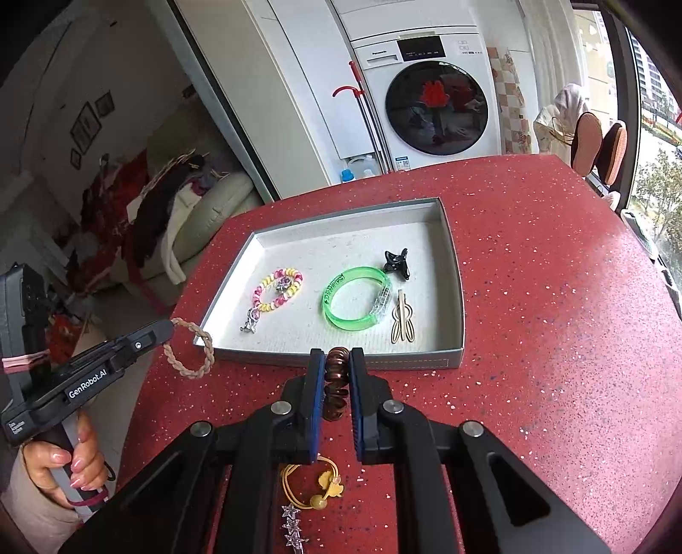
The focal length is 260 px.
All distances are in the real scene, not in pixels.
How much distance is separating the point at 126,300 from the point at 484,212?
259.5 centimetres

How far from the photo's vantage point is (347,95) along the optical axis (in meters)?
0.989

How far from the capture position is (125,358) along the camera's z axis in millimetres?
136

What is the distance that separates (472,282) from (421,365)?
0.110 m

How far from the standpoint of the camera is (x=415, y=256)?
0.293 meters

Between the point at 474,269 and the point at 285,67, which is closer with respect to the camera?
the point at 474,269

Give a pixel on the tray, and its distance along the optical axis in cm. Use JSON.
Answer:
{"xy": [452, 363], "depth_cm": 18.9}

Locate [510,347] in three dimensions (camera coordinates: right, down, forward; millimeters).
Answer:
(154, 50, 188)

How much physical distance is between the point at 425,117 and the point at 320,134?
50.4cm

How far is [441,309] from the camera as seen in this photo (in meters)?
0.237

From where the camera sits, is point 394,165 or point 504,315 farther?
point 394,165

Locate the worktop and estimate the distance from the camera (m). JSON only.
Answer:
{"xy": [553, 298], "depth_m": 0.194}

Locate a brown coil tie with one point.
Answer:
(336,384)

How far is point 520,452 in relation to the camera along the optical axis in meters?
0.131

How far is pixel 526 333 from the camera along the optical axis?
0.189 m

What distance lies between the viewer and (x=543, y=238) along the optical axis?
240 millimetres

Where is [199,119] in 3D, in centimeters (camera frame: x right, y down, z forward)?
(-80.2, -102.4, 116.0)

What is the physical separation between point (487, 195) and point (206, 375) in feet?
1.519

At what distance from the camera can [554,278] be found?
0.206 metres

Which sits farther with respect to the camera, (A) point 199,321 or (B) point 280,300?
(A) point 199,321
